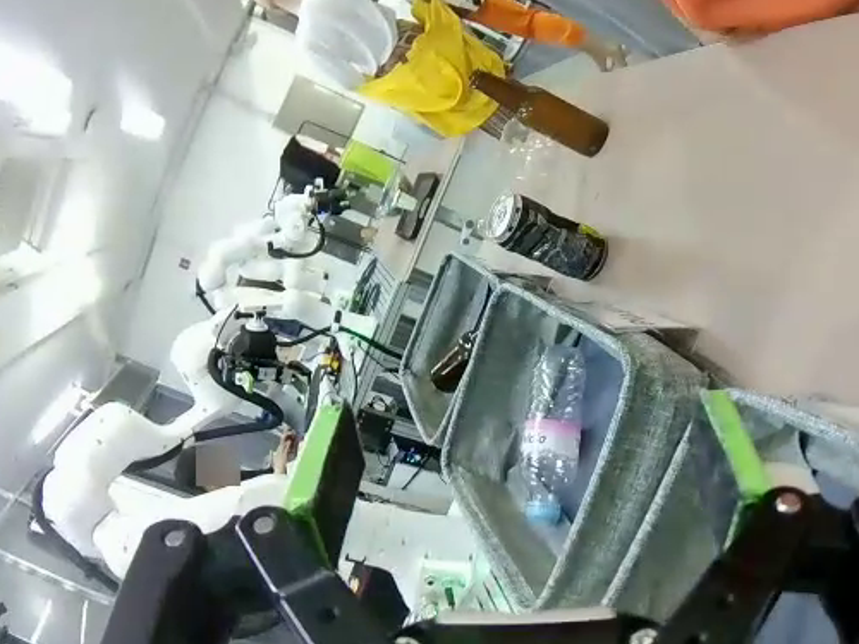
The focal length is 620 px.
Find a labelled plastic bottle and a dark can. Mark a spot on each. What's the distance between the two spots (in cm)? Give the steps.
Labelled plastic bottle: pixel (554, 418), depth ≈ 58.6 cm
Dark can: pixel (524, 227), depth ≈ 64.0 cm
Offset in the image plane ≈ 18.7 cm
Depth offset = 64.0 − 58.6 = 5.4 cm
Distance = √(offset in the image plane² + depth offset²) = √(18.7² + 5.4²) = 19.5 cm
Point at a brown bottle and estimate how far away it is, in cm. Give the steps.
Pixel: (538, 109)
Opposite edges: (473, 74), (603, 143)
Apparent size = √((603 − 473)² + (143 − 74)²) = 147 px
Actual size ≈ 19.3 cm
Depth = focal length × actual size / apparent size = 620 × 19.3 / 147 = 81.4 cm
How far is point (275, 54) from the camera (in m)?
5.297
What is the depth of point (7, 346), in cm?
250.6
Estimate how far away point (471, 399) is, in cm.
65.8
